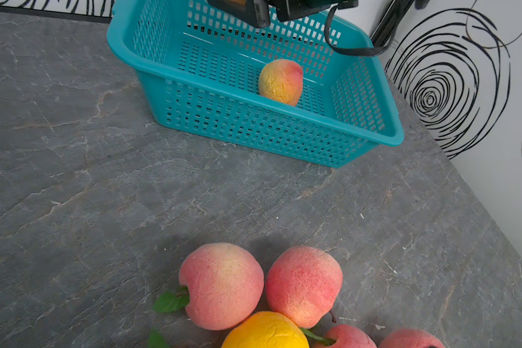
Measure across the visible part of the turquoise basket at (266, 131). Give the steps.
Physical size ≈ 35.9 cm
Edges: (109, 27), (393, 99)
Size in the image = sqrt((393 - 109)^2 + (99 - 27)^2) = 293 px
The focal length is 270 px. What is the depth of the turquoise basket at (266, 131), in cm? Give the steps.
Depth = focal length * physical size / size in the image = 270 * 35.9 / 293 = 33.1 cm
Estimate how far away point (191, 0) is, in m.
0.409
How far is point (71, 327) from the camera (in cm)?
22.1
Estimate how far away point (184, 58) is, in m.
0.415
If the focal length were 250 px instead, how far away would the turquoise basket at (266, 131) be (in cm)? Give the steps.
Depth = focal length * physical size / size in the image = 250 * 35.9 / 293 = 30.6 cm
